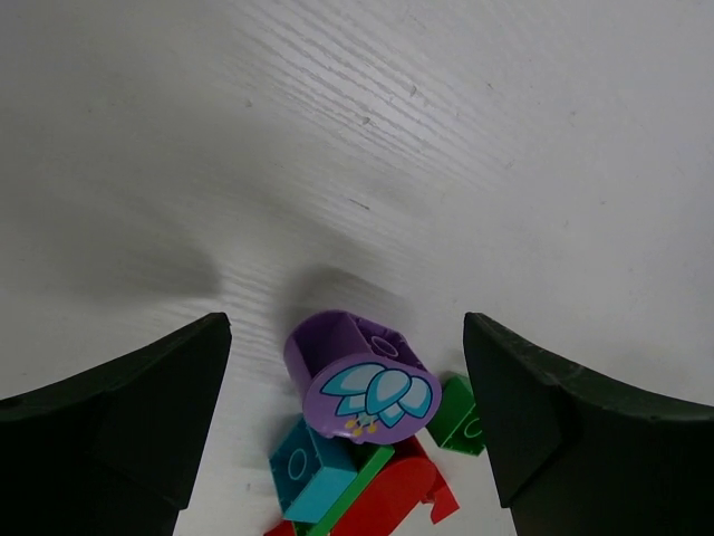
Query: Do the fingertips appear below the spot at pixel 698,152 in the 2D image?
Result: yes
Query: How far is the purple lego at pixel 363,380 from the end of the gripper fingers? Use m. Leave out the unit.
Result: 0.027
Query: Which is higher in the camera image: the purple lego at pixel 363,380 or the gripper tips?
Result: the gripper tips
